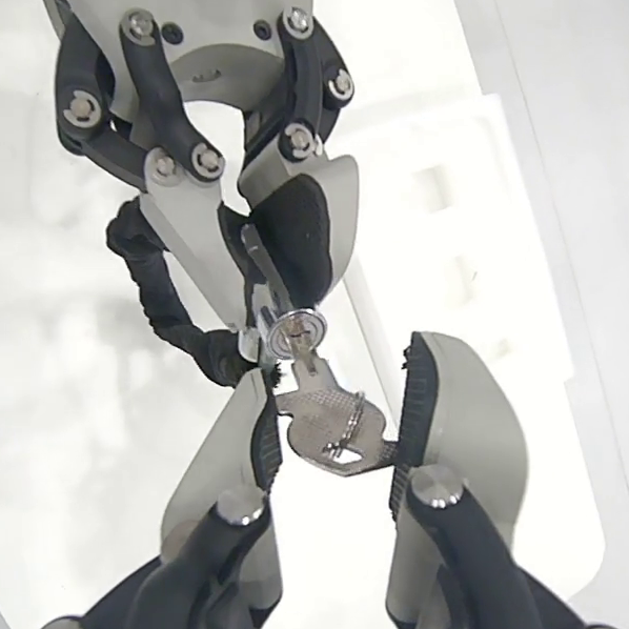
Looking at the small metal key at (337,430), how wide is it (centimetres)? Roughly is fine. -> 3 centimetres
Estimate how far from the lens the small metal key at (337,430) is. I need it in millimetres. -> 120 millimetres
